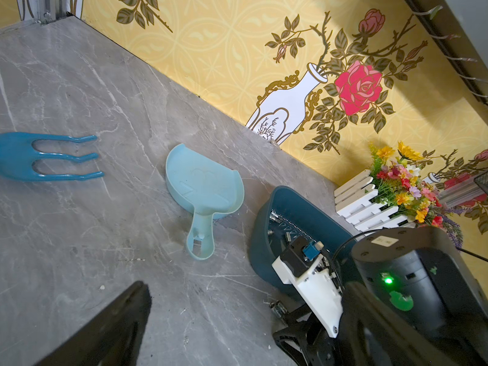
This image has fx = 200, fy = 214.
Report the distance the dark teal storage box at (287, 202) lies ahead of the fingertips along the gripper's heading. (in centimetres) 28.0 cm
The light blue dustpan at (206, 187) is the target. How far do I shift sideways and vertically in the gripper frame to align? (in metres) Left 0.067 m and down 0.093 m
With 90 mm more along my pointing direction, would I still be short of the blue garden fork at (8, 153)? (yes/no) Yes
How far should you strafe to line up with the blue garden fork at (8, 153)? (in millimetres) Left 259 mm
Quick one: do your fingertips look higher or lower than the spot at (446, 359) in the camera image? Higher
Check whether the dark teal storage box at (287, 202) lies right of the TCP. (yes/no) Yes
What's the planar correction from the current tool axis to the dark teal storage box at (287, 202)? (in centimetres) Right 8.8 cm and down 13.7 cm
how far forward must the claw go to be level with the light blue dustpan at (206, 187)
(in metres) 0.259 m
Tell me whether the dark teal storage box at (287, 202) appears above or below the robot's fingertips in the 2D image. Above
